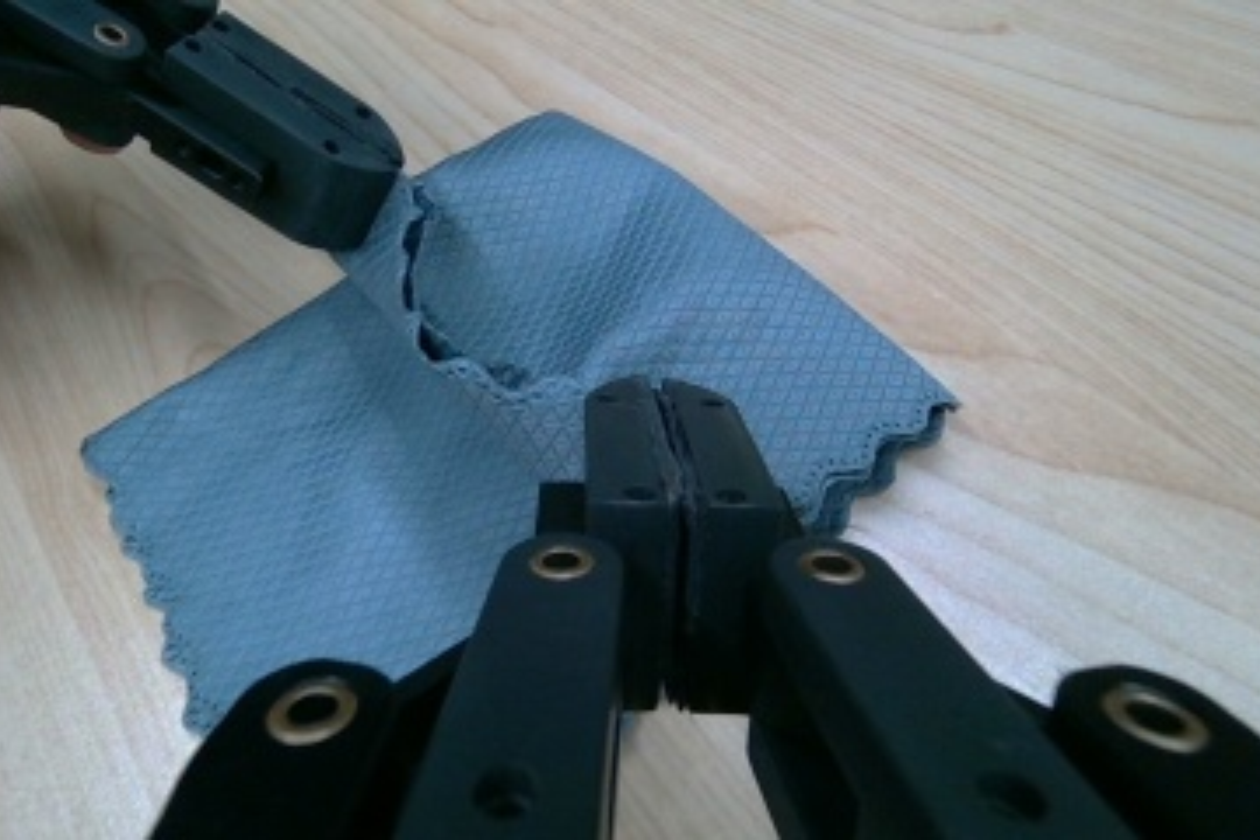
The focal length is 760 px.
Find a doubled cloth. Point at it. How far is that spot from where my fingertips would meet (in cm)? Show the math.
Where the fingertips would meet: pixel (649, 478), depth: about 11.2 cm
Doubled cloth: pixel (327, 474), depth: about 15.3 cm
Forward = object depth - fingertip depth = 15.3 - 11.2 = 4.1 cm
Right of the fingertips: about -6.2 cm
Down from the fingertips: about 0.2 cm
Distance = sqrt(forward^2 + right^2 + down^2) = sqrt(4.1^2 + (-6.2)^2 + 0.2^2) = 7.4 cm
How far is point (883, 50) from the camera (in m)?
0.214
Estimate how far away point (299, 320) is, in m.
0.176
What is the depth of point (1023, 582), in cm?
12.9
